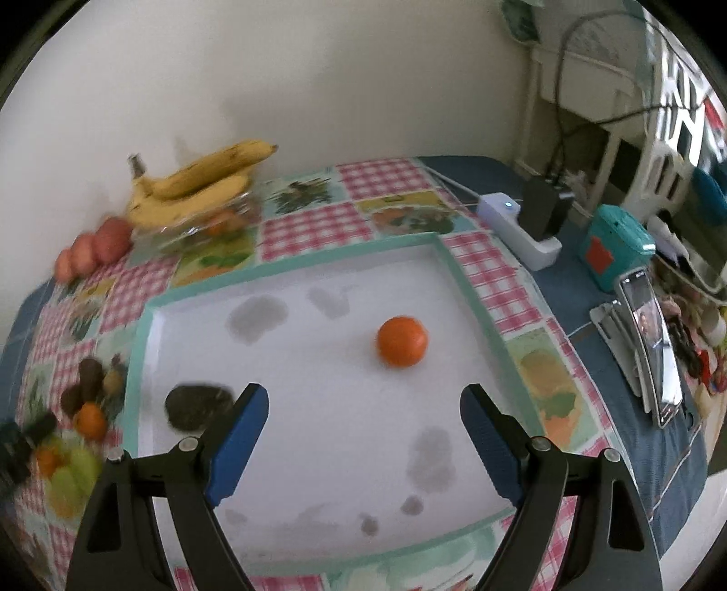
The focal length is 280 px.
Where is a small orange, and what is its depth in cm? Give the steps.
Position in the image: (402, 339)
Edges: (376, 341), (427, 341)
Size in pixels = 427 - 376 = 51 px
Physical size ≈ 3.5 cm
Distance from the camera = focal length × physical size / size in pixels = 280 × 3.5 / 51 = 19.2 cm
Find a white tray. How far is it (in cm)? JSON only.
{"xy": [357, 438], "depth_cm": 17.1}
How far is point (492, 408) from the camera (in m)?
0.086
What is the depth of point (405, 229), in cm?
28.8
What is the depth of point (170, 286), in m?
0.263
